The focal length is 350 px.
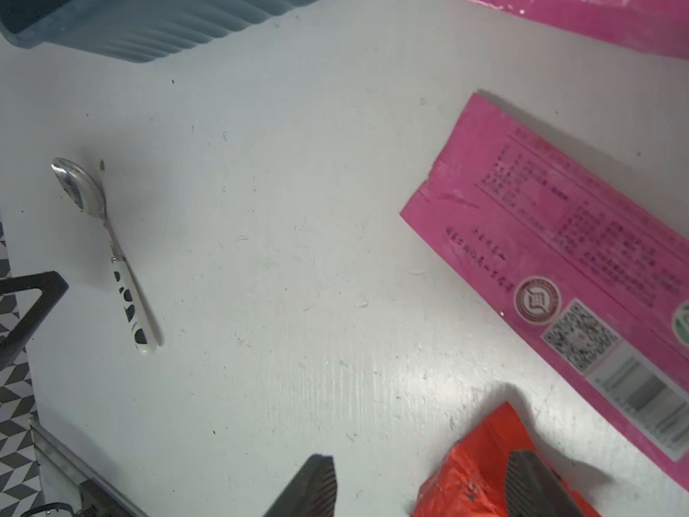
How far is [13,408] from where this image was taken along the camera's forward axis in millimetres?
569

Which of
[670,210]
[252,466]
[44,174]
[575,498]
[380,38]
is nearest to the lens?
[670,210]

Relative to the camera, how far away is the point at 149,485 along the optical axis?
34.4 cm

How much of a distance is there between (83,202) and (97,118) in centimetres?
6.6

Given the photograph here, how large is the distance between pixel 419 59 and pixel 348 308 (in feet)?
0.35

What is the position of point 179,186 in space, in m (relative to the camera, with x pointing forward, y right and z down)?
(0.242, -0.107, -0.044)

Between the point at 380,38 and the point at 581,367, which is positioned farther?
the point at 380,38

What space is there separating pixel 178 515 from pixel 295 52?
0.36 metres

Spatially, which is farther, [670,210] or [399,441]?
[399,441]

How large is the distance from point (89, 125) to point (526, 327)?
0.35 metres

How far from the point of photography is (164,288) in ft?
0.89

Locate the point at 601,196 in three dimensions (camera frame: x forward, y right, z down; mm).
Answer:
(100, 81, -18)

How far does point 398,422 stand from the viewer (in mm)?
162

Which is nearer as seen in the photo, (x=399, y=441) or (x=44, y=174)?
(x=399, y=441)

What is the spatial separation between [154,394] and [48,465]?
39.0 centimetres

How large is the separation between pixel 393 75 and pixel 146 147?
0.20 metres

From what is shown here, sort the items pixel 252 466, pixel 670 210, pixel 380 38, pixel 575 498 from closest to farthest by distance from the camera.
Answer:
pixel 670 210, pixel 575 498, pixel 380 38, pixel 252 466

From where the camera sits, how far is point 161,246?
265 mm

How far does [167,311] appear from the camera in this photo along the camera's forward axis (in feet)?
0.90

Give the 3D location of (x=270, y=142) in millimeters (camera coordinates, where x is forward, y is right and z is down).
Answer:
(189, -38, -57)

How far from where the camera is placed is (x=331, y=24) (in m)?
0.16

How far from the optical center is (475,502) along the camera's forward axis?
0.397ft

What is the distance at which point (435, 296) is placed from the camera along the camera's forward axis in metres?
0.14
